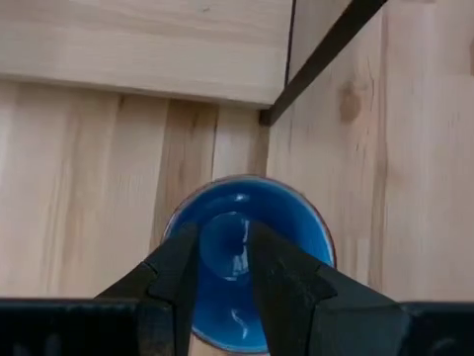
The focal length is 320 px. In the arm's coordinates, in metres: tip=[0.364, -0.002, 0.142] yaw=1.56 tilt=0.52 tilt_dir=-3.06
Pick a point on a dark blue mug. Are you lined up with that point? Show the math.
Dark blue mug: at (242, 199)
Where the gripper would land: (223, 236)
Offset right in the image ≈ 0.010 m
Offset up in the image ≈ 0.018 m
Image right, in the arm's axes = (cos(yaw), sin(yaw)) = (cos(1.56), sin(1.56)) = (0.011, 1.000)
Image up, in the arm's axes = (-sin(yaw), cos(yaw)) = (-1.000, 0.011)
Move = offset right × image right + offset up × image up = 0.010 × (0.011, 1.000) + 0.018 × (-1.000, 0.011) = (-0.018, 0.010) m
New position = tip + move = (0.364, -0.002) + (-0.018, 0.010) = (0.346, 0.008) m
Length of the move = √((-0.018)² + 0.010²) = 0.021 m
Lined up (within 0.02 m)? 0.021 ≥ 0.02, so no
